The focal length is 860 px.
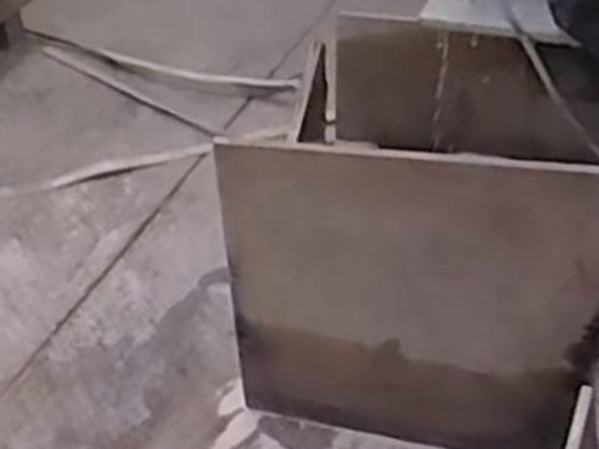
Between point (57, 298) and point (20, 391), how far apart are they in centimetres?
25.1

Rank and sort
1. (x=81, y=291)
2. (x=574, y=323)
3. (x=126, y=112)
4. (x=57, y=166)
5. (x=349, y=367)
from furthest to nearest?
(x=126, y=112) > (x=57, y=166) > (x=81, y=291) > (x=349, y=367) > (x=574, y=323)

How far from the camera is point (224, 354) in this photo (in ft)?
5.394

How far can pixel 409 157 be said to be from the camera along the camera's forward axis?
113.3 cm

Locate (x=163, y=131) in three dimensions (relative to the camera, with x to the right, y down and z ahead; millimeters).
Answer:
(-367, -252, 2294)

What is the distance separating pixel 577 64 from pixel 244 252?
0.532 meters

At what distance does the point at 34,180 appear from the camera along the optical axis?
208.3cm

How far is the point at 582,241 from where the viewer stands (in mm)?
1154

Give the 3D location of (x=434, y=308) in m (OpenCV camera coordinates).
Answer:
(0.198, 0.126, 1.307)

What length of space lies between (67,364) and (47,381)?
55 millimetres

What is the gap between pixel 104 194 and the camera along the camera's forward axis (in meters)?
2.043

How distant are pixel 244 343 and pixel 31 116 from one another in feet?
4.018

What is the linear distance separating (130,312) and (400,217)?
0.766 m

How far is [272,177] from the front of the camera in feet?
3.995

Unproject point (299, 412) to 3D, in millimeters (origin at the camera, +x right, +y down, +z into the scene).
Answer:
(-1, 338, 1532)

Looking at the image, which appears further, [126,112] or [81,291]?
[126,112]

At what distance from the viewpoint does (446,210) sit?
118.4 centimetres

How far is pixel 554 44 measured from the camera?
118.1cm

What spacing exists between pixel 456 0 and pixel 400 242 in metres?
0.339

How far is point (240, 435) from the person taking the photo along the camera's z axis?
1.526 meters

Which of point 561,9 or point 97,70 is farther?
point 97,70

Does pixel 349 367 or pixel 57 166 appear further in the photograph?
pixel 57 166

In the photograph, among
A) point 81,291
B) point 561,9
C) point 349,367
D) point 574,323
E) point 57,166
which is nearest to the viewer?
point 561,9
